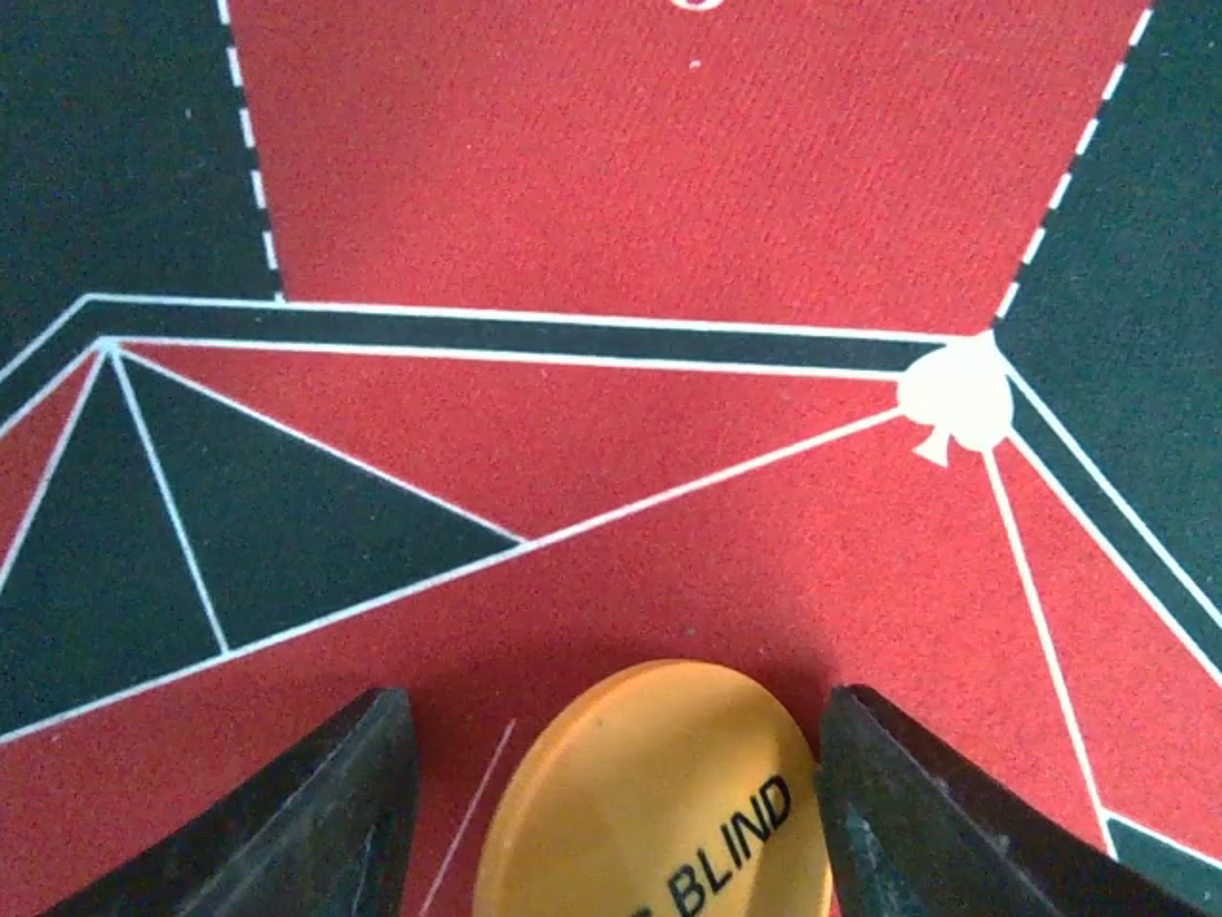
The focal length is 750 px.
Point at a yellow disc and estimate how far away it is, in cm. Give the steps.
Position in the image: (650, 805)
Opposite edges: (506, 789), (814, 789)
Size in pixels = 814 − 506 = 308 px
Actual size ≈ 3.9 cm
Distance = focal length × actual size / size in pixels = 750 × 3.9 / 308 = 9.5 cm
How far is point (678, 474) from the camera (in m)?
0.10
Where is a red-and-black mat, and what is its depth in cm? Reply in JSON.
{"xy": [631, 191], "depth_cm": 9.4}
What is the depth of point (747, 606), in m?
0.10
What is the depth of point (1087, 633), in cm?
9.8
